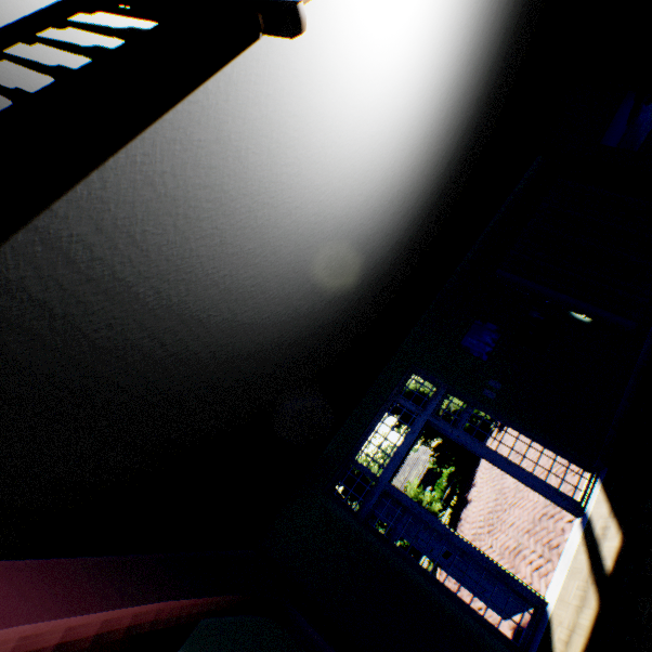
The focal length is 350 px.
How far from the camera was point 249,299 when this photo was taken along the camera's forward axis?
7.13 ft

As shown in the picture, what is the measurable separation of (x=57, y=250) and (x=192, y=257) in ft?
1.82

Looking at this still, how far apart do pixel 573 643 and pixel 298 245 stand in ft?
14.6

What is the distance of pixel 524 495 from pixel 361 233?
7365mm

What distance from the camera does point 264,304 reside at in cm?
233

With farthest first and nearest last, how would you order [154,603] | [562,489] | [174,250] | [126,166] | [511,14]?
[562,489]
[511,14]
[154,603]
[174,250]
[126,166]

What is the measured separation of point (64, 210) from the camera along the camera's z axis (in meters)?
1.18

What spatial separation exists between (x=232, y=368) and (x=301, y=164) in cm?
137

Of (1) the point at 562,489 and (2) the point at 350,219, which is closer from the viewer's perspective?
(2) the point at 350,219

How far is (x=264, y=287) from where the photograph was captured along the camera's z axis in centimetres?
224

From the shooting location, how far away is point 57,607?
160 centimetres

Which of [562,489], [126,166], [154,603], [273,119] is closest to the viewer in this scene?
[126,166]

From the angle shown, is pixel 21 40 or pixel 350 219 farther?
pixel 350 219

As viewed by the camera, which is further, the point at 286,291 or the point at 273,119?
the point at 286,291

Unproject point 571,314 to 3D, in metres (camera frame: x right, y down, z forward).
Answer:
(4.13, -0.19, 5.89)

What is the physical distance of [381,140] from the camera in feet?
8.35

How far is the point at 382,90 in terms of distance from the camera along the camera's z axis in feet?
7.49

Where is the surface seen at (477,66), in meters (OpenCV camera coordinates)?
(1.39, -2.39, 3.26)

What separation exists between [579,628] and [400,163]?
464 centimetres

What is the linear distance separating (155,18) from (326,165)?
105 cm

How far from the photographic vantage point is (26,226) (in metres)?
1.11

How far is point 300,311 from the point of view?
275 cm

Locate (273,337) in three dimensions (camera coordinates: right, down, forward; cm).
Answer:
(-40, 9, 260)
